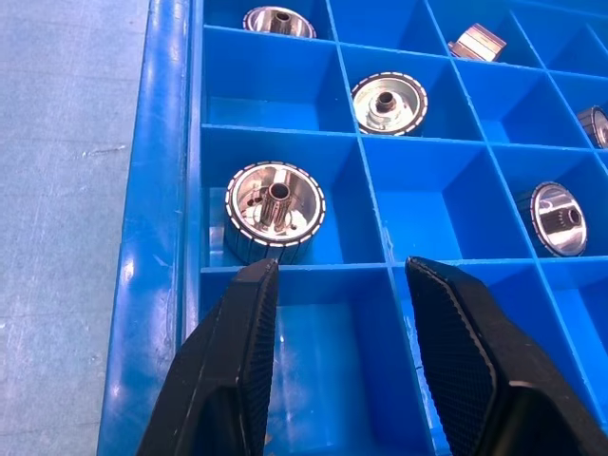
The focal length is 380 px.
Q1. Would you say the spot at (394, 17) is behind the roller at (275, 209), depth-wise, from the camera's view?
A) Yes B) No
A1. A

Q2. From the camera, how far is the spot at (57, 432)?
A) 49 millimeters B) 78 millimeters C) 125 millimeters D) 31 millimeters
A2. C

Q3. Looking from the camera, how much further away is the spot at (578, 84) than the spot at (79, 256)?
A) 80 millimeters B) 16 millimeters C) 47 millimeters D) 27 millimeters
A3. C

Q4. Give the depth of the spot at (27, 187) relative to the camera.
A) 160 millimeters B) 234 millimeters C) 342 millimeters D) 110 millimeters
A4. A

